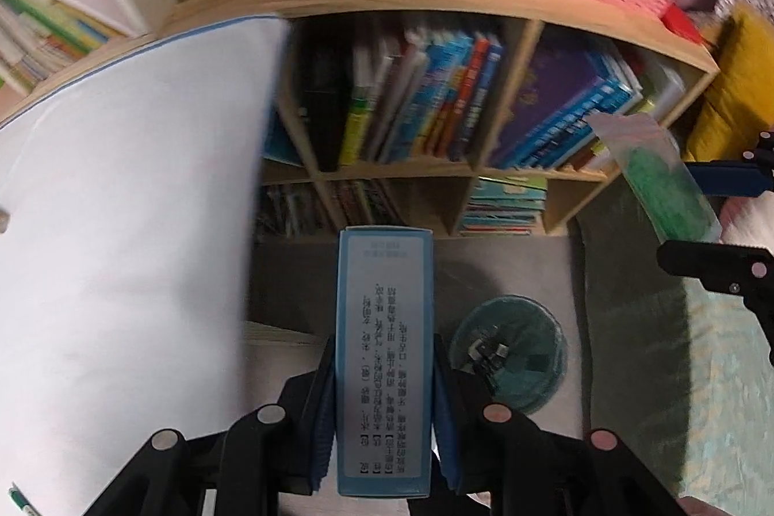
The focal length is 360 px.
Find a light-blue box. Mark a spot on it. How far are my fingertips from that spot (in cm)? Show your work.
Where the fingertips would meet: at (384, 358), depth ≈ 13.1 cm
Light-blue box: at (384, 312), depth ≈ 9.6 cm
Forward = object depth − fingertip depth = 9.6 − 13.1 = -3.5 cm
Right of the fingertips ≈ 0.0 cm
Down from the fingertips ≈ -2.2 cm
Total distance = √(forward² + right² + down²) = √((-3.5)² + 0.0² + (-2.2)²) = 4.1 cm
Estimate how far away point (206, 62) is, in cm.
22.3
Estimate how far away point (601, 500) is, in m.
0.04
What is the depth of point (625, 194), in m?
0.64
